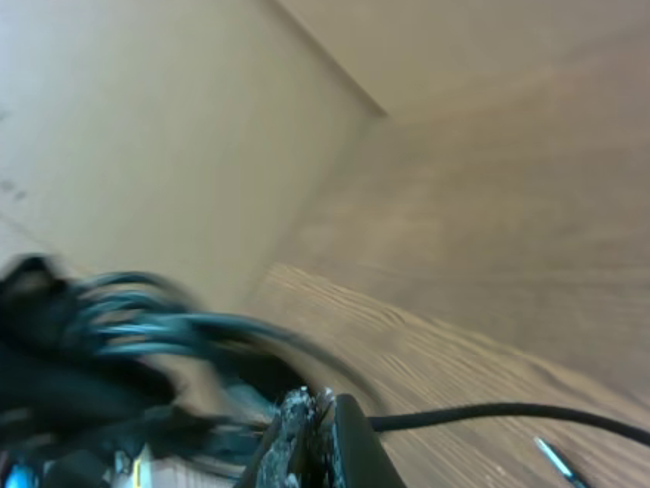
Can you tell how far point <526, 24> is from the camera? 0.582 metres.
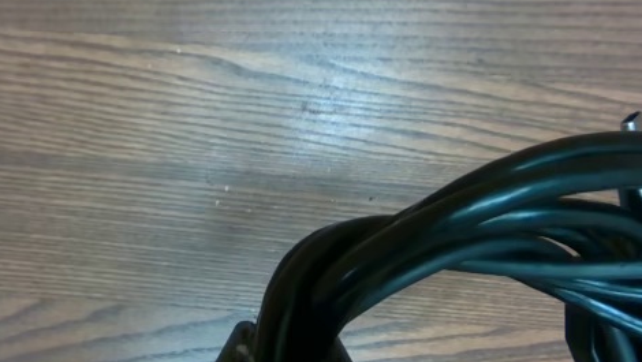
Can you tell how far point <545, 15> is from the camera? 0.292 metres.
